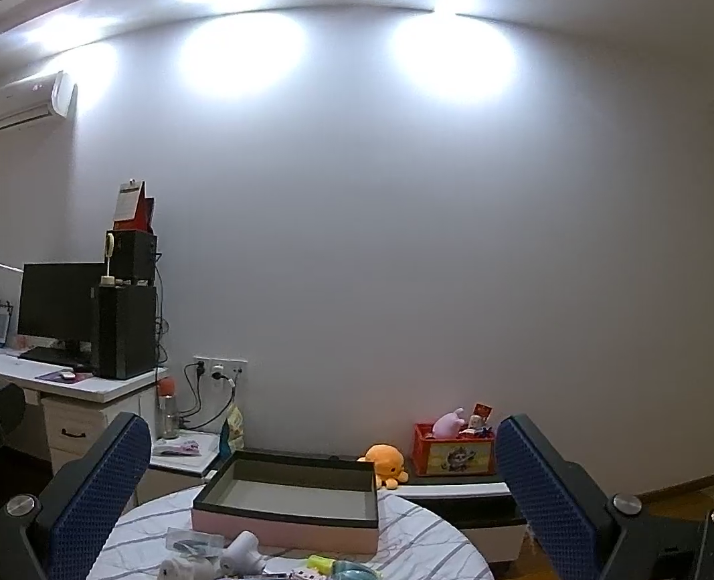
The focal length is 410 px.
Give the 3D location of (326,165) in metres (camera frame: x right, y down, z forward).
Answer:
(-0.124, -0.537, 1.725)

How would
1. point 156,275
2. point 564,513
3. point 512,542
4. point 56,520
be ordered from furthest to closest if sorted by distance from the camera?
point 156,275 → point 512,542 → point 564,513 → point 56,520

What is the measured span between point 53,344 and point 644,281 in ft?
9.670

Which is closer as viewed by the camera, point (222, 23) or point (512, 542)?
point (512, 542)

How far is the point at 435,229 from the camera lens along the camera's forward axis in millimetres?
1720

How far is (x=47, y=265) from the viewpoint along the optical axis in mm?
1532

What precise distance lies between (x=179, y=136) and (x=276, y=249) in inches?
29.30

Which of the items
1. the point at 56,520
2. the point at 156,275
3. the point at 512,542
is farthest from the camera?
the point at 156,275

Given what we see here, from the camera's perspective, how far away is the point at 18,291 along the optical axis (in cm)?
169.7

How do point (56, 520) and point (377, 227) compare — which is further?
point (377, 227)

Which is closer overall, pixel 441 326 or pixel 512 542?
pixel 512 542

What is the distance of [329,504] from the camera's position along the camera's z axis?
654mm

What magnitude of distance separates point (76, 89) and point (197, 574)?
8.060 feet

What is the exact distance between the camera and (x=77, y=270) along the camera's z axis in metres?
1.528

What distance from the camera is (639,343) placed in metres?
1.718

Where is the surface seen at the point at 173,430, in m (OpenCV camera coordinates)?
(-0.770, 0.598, 1.559)

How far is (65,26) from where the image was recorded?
1.539m

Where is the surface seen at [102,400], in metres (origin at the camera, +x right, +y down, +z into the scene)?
(-0.834, 0.364, 1.139)

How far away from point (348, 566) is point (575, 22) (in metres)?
2.469

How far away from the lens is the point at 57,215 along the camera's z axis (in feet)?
5.602

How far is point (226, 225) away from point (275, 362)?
0.625 m

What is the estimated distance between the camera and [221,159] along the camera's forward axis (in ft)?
5.646

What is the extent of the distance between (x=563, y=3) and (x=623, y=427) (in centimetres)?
214.5
